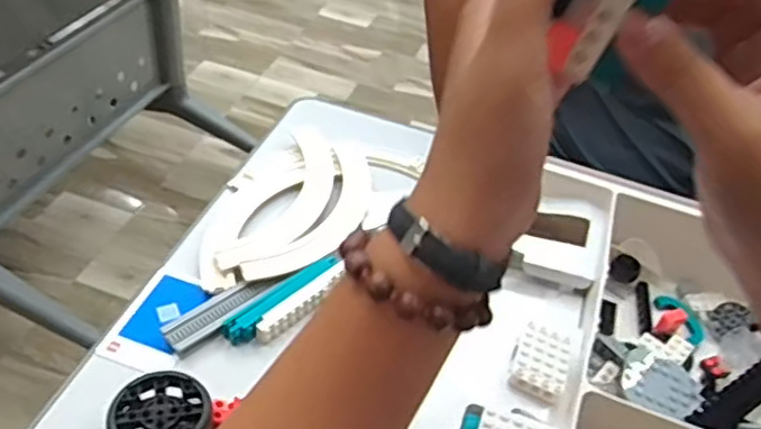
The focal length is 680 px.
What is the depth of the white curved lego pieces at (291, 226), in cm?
56.8
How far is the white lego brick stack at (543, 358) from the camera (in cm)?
40.9
